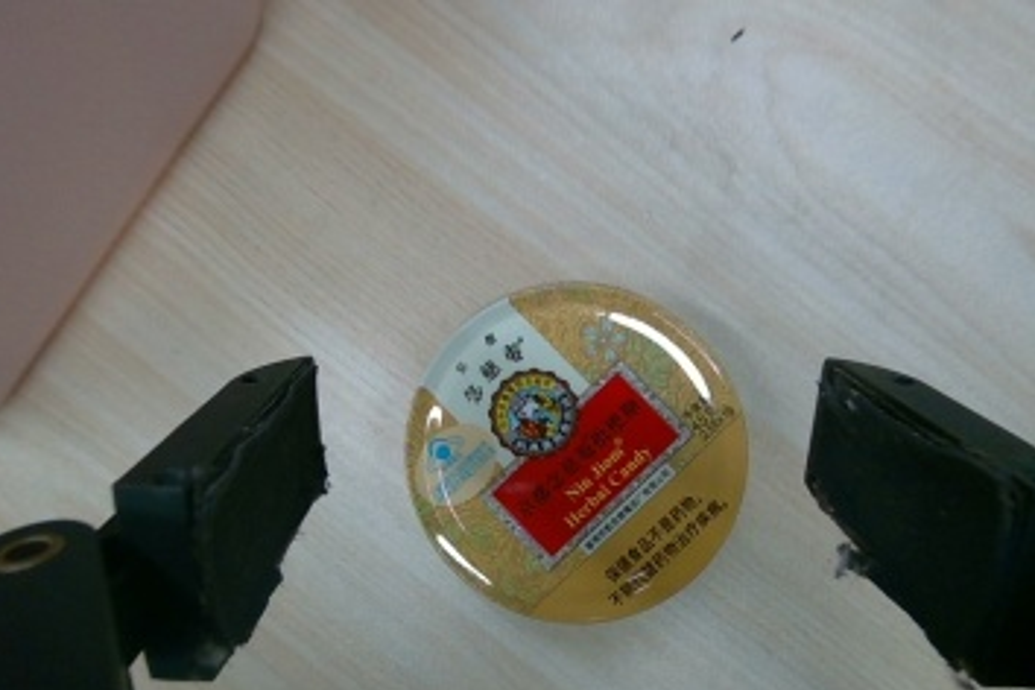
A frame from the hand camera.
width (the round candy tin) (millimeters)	67
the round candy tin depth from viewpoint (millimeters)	128
